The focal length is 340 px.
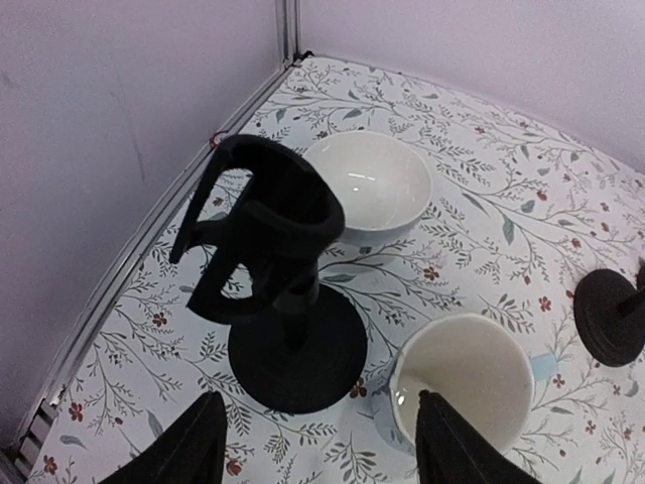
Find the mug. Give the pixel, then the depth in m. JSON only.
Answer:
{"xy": [464, 378], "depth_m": 0.171}

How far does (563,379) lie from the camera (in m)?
0.248

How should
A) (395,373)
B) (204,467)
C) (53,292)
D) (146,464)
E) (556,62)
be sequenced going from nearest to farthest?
(146,464) → (204,467) → (395,373) → (53,292) → (556,62)

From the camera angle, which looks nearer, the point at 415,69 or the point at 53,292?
the point at 53,292

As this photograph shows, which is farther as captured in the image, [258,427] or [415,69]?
[415,69]

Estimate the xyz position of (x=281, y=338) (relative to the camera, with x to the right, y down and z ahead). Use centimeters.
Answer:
(-2.9, 7.8, 25.7)

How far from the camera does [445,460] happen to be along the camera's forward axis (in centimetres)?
6.8

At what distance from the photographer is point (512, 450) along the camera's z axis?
0.218 meters

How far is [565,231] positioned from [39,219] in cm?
56.2

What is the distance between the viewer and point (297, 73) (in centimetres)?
49.4

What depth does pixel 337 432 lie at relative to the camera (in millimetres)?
235

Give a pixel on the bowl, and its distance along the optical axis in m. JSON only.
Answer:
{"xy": [368, 187], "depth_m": 0.325}

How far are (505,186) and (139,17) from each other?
45.1 centimetres

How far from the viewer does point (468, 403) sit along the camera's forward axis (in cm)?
16.4

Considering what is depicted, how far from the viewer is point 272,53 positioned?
1.755ft

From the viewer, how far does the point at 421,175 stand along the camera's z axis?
0.297 m

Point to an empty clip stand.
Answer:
(287,251)

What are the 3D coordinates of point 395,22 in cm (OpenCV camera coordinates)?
(11.8, -33.3, 45.4)

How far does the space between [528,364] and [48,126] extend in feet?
1.295

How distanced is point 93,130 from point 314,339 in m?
0.286
